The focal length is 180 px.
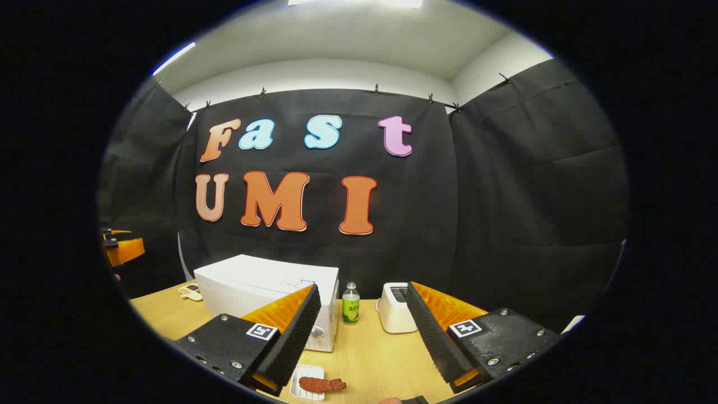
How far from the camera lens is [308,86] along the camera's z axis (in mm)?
910

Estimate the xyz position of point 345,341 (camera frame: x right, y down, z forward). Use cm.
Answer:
(-4.8, 47.5, 40.1)

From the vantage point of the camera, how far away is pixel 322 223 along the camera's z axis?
2.634 ft

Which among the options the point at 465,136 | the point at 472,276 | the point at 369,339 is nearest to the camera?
the point at 369,339

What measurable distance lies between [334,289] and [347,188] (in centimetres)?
53.3

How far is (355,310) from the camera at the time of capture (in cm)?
50.9

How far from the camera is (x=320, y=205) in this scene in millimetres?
807

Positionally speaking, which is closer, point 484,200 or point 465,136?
point 484,200

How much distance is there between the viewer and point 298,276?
0.463 m

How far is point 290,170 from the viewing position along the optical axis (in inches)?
31.66

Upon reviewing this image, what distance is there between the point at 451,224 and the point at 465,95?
122.1 cm

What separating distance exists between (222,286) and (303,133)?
0.837m

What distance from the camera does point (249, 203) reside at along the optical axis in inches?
30.27

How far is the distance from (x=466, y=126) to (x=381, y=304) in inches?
46.68

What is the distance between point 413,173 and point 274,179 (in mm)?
694

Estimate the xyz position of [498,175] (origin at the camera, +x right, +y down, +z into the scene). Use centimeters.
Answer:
(66.2, -16.9, 66.6)

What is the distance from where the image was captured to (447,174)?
2.937 ft

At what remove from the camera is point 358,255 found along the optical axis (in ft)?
2.646

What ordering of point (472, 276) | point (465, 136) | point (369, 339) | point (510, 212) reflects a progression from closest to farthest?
point (369, 339), point (510, 212), point (472, 276), point (465, 136)

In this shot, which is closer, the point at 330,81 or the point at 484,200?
the point at 484,200

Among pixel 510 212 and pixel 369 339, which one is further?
pixel 510 212

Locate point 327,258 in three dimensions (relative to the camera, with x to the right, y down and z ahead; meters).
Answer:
(-0.155, 0.274, 0.790)

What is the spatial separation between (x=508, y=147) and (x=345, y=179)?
830 millimetres
